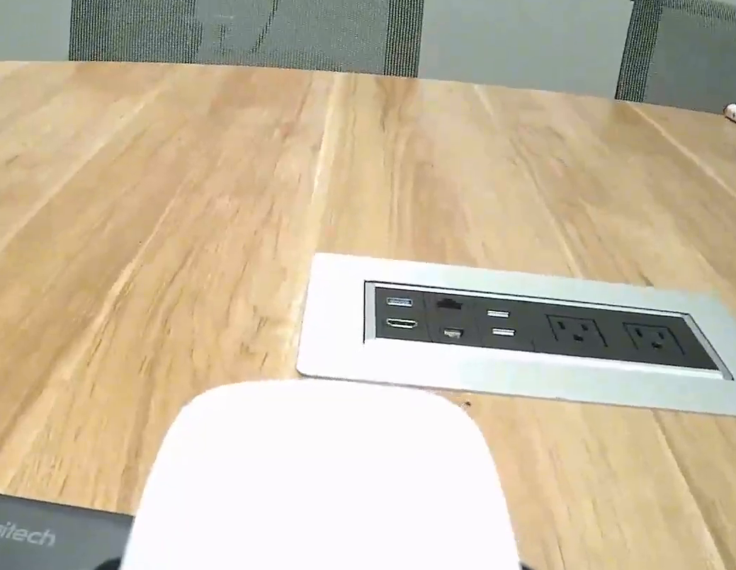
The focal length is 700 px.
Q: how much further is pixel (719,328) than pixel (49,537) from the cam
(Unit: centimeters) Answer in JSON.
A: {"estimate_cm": 19.9}
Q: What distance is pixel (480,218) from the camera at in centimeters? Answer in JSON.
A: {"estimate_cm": 49.0}
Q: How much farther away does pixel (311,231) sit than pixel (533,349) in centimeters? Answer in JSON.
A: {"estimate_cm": 9.7}
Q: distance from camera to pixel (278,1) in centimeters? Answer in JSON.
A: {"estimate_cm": 90.4}
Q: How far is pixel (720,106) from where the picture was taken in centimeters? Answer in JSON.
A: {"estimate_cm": 94.3}
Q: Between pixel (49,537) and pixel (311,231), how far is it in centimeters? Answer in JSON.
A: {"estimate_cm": 28.2}
